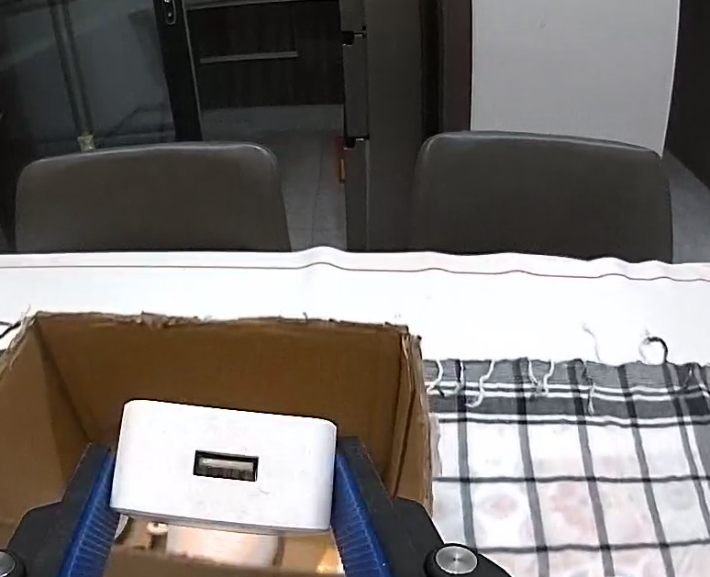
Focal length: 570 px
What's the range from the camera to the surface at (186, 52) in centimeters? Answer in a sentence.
It's roughly 138.4 cm from the lens.
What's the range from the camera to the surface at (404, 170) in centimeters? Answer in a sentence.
It's roughly 173.0 cm from the lens.
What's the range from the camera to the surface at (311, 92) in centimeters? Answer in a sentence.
It's roughly 327.6 cm from the lens.
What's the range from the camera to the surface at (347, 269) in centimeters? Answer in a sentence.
It's roughly 63.4 cm from the lens.
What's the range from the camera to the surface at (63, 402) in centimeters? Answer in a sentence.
It's roughly 34.3 cm from the lens.
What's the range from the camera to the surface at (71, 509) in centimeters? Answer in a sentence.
It's roughly 8.2 cm from the lens.
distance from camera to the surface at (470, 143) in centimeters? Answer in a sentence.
I'd estimate 69.0 cm.
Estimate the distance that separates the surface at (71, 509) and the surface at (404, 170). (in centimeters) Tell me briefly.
Somewhere around 170.9 cm.
